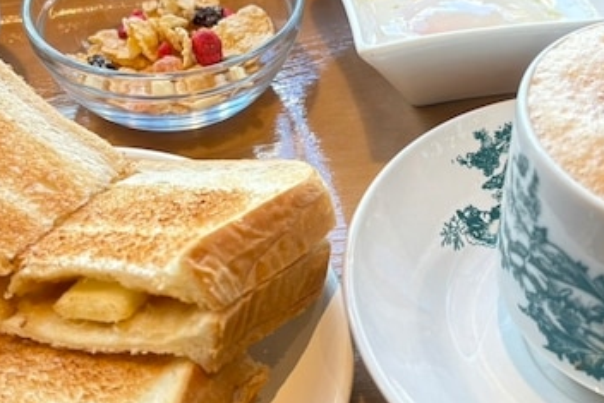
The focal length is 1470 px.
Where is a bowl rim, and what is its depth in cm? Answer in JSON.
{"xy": [457, 38], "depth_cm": 41.8}
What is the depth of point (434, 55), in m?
0.419
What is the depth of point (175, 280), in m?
0.330
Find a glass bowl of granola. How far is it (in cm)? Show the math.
Location: (163, 24)
Opposite edges: (26, 28), (301, 18)
Span in the image = sqrt((301 - 26)^2 + (28 - 18)^2) = 275 px
Real span: about 8.7 cm
Distance from the camera = focal length * real span / span in the image = 1470 * 8.7 / 275 = 46.5 cm
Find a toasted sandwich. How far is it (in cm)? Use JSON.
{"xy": [95, 240], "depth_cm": 35.0}
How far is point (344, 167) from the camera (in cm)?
42.3
